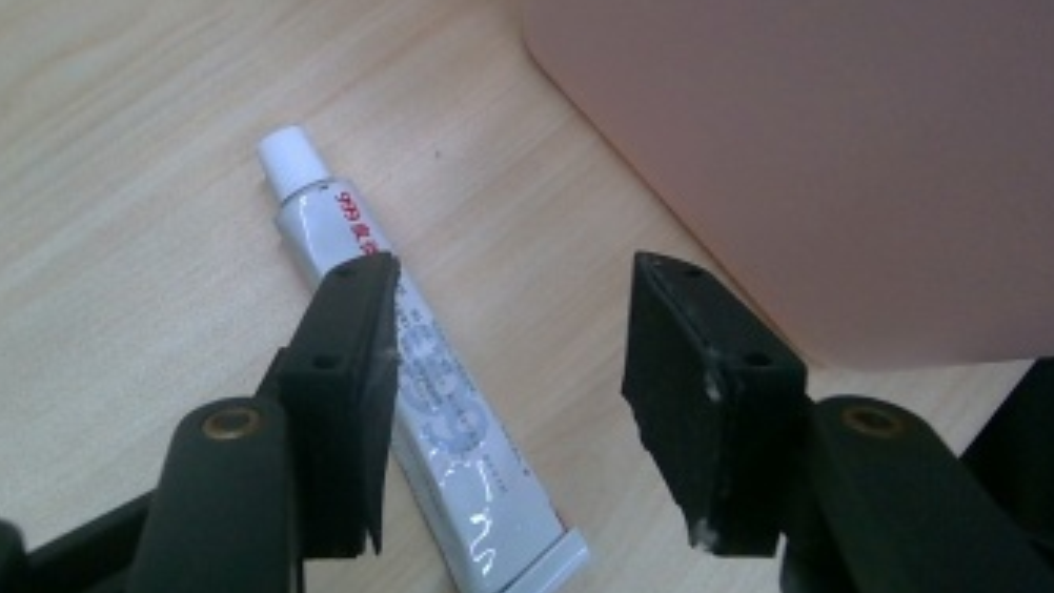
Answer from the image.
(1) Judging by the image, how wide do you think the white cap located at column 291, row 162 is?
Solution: 1.3cm
